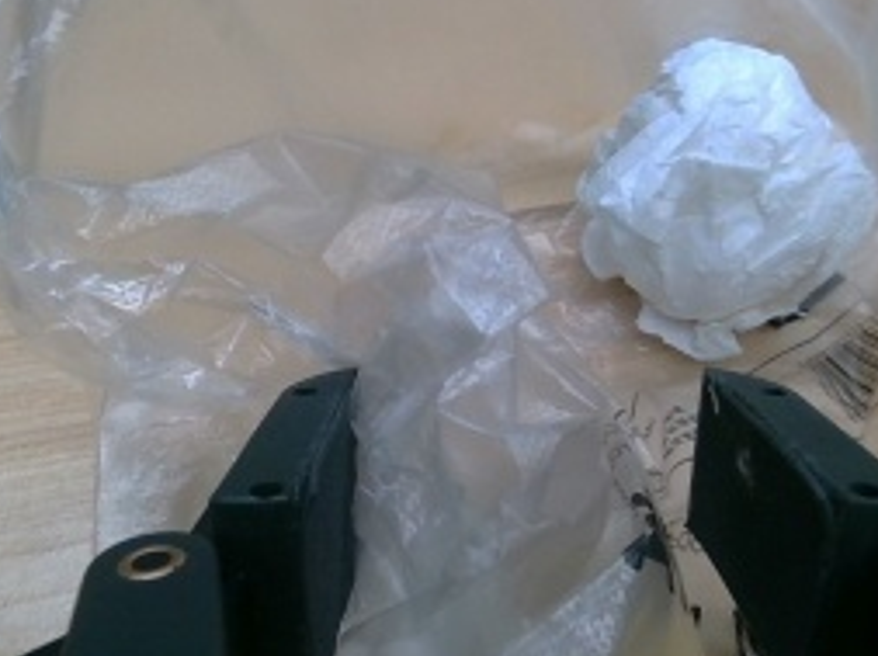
If this photo were rotated a quarter turn clockwise, which part would the white paper ball end up in, top or bottom?
1) bottom
2) top
1
Hit the white paper ball from its left side, as seen in the image: would it move toward the picture's middle?
1) yes
2) no
2
